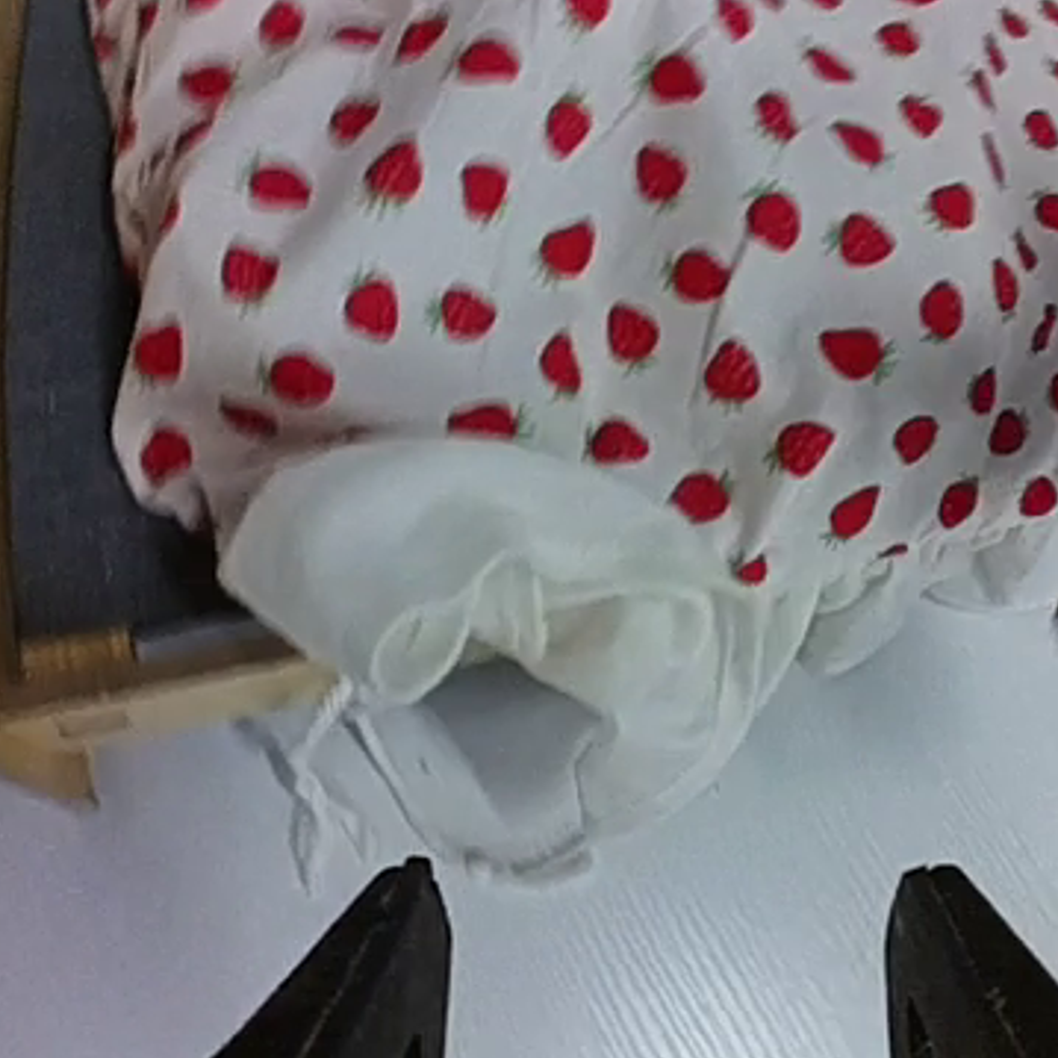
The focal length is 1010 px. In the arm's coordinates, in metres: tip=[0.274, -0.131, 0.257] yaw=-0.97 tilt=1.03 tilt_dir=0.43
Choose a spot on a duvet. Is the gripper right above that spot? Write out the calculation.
Duvet: pixel (649, 216)
Where the gripper would land: (474, 947)
Gap right in the picture ≈ 0.018 m
Gap up in the picture ≈ 0.187 m
Picture right, in the arm's axes = (cos(yaw), sin(yaw)) = (cos(-0.97), sin(-0.97)) = (0.565, -0.825)
Picture up, in the arm's axes = (-sin(yaw), cos(yaw)) = (0.825, 0.565)
Move = gap right · picture right + gap up · picture up = 0.018 · (0.565, -0.825) + 0.187 · (0.825, 0.565) = (0.164, 0.091) m
Target = tip + move = (0.274, -0.131) + (0.164, 0.091) = (0.438, -0.040) m
Distance to move = √(0.164² + 0.091²) = 0.188 m
Lined up (within 0.02 m)? 0.188 ≥ 0.02, so no
